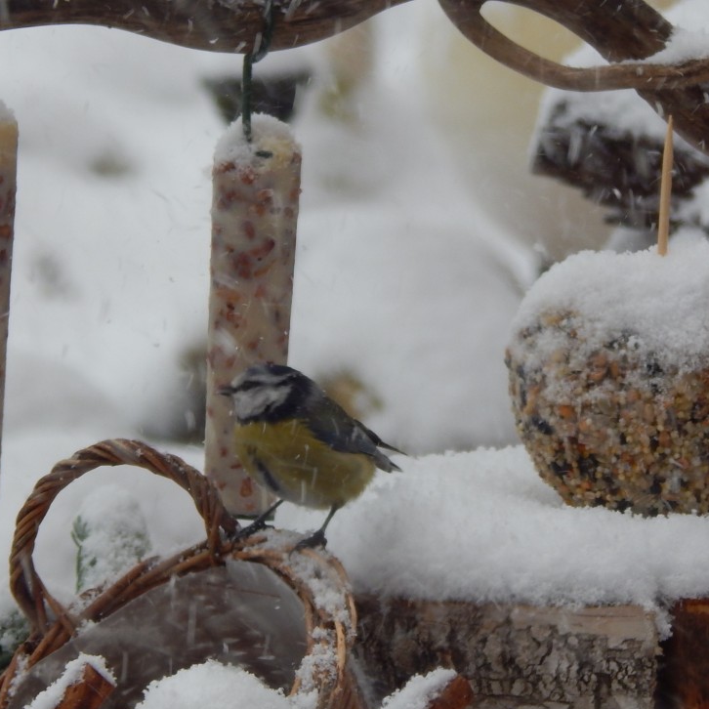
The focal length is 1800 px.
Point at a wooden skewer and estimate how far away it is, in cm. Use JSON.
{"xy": [665, 187], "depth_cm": 129.4}
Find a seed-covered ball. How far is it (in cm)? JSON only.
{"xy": [663, 380], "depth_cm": 123.2}
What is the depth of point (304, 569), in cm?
115.6
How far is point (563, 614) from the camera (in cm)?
115.8
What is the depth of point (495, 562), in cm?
117.8
